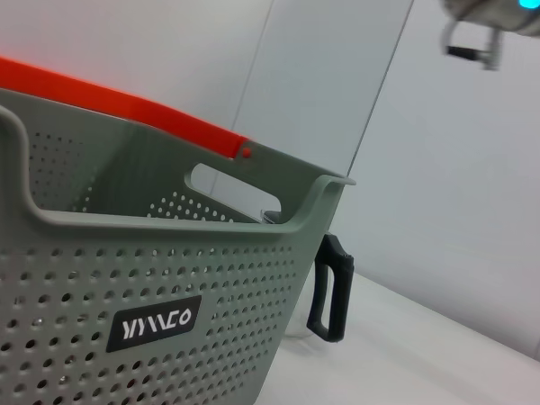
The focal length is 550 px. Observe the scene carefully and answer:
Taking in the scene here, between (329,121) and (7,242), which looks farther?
(329,121)

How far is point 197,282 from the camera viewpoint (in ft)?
0.960

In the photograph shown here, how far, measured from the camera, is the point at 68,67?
0.477 metres

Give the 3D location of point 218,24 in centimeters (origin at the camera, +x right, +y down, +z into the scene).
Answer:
(-5.6, -19.2, 59.6)

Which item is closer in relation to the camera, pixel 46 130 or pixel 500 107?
pixel 46 130

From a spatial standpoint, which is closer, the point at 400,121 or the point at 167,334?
the point at 167,334

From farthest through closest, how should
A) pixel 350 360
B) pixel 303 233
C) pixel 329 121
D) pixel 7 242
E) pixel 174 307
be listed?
1. pixel 329 121
2. pixel 350 360
3. pixel 303 233
4. pixel 174 307
5. pixel 7 242

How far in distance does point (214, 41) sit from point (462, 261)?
0.559m

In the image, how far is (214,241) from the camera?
0.956 feet

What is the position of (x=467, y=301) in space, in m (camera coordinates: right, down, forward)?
(0.324, 0.164, 0.909)

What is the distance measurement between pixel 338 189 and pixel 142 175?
8.85 inches

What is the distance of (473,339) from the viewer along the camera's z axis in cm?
82.2

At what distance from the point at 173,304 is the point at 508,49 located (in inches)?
30.76

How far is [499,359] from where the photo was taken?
769 mm

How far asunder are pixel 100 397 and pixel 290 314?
17.1 cm

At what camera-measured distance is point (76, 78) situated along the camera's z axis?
0.474 m

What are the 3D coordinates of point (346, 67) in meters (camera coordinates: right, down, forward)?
(0.117, -0.206, 0.841)

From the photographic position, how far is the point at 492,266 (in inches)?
34.99

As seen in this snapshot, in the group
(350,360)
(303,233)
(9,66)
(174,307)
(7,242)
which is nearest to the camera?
(7,242)

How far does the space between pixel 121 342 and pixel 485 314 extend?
2.517 feet

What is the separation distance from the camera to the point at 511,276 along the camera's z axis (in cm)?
87.6

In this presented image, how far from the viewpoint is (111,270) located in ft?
0.801
